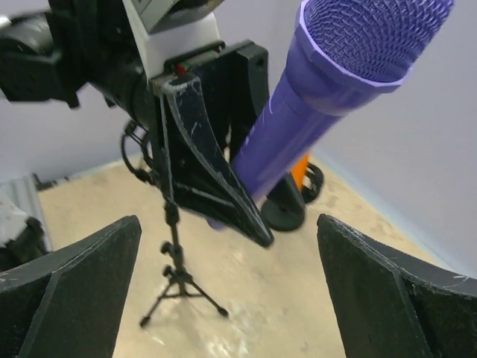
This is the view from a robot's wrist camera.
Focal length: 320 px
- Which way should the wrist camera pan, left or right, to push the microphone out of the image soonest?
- Left
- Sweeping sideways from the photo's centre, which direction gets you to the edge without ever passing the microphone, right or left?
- Left
